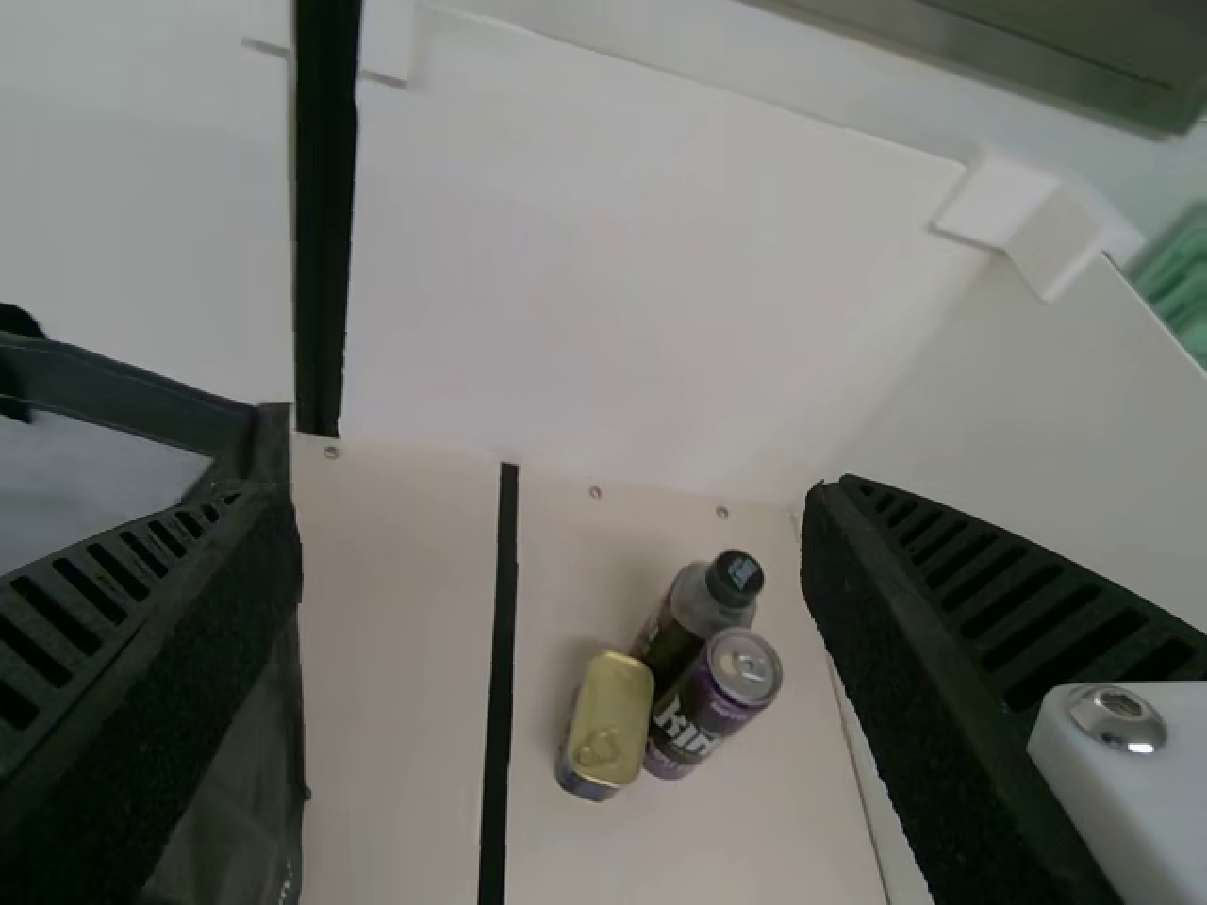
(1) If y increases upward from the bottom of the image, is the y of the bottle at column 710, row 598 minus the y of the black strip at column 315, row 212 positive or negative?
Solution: negative
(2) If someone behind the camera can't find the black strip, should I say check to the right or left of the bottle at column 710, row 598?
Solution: left
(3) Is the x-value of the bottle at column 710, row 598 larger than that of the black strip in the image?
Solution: yes
